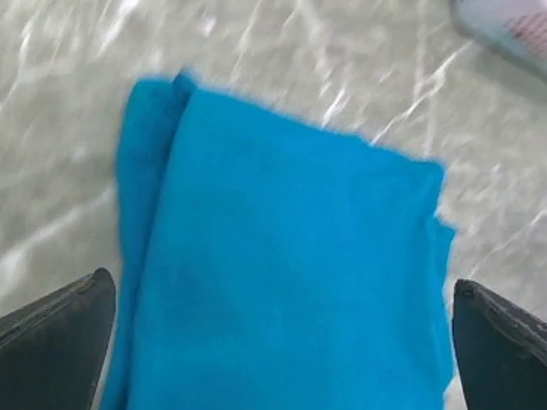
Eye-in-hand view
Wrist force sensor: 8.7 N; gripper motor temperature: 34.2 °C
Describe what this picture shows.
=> A piece of blue folded fabric lies on a grey marble-patterned surface between two dark gripper fingers, with part of a pale object in the top right corner.
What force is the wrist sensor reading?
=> The wrist force sensor reads 8.7 N.
What's the camera depth reading for the spot at [532, 27]? [m]
=> 0.494 meters
Taking depth into account, what's the distance between the spot at [532, 27] and the teal shirt at [275, 278]? [m]
=> 0.333 meters
Depth of the spot at pixel [66, 403] from the viewer? [m]
=> 0.122 meters
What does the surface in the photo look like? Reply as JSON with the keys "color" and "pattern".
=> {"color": "grey", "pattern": "marble-like veins"}
I want to know how far the spot at pixel [139, 177] is from the camera. [m]
=> 0.311 meters
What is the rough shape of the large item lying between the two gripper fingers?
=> It is roughly rectangular.
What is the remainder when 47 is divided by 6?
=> The remainder is 5.
